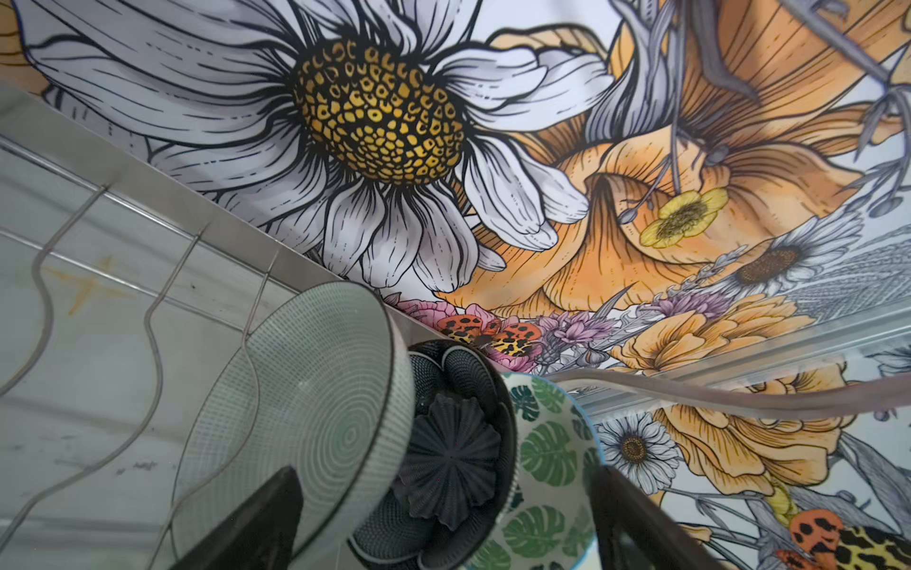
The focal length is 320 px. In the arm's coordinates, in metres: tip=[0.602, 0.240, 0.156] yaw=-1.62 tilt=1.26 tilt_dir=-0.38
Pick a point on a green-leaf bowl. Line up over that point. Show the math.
Green-leaf bowl: pixel (548, 453)
Spot straight below the gripper: (385, 496)
Gap right in the picture ≈ 0.166 m
Gap up in the picture ≈ 0.044 m
Picture right, in the arm's axes = (cos(yaw), sin(yaw)) = (cos(-1.62), sin(-1.62)) = (-0.049, -0.999)
Picture up, in the arm's axes = (-sin(yaw), cos(yaw)) = (0.999, -0.049)
Move = gap right × picture right + gap up × picture up = 0.166 × (-0.049, -0.999) + 0.044 × (0.999, -0.049) = (0.036, -0.168) m
Target = tip + move = (0.602, 0.240) + (0.036, -0.168) = (0.638, 0.072) m
Length of the move = √(0.036² + (-0.168)²) = 0.172 m
Lined up before moving (within 0.02 m)? 0.172 ≥ 0.02, so no
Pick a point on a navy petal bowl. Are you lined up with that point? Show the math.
Navy petal bowl: pixel (452, 458)
Spot straight below the gripper: (385, 496)
Gap right in the picture ≈ 0.086 m
Gap up in the picture ≈ 0.033 m
Picture right, in the arm's axes = (cos(yaw), sin(yaw)) = (cos(-1.62), sin(-1.62)) = (-0.049, -0.999)
Picture up, in the arm's axes = (-sin(yaw), cos(yaw)) = (0.999, -0.049)
Move = gap right × picture right + gap up × picture up = 0.086 × (-0.049, -0.999) + 0.033 × (0.999, -0.049) = (0.029, -0.088) m
Target = tip + move = (0.602, 0.240) + (0.029, -0.088) = (0.631, 0.152) m
Length of the move = √(0.029² + (-0.088)²) = 0.093 m
Lined up (within 0.02 m)? 0.093 ≥ 0.02, so no
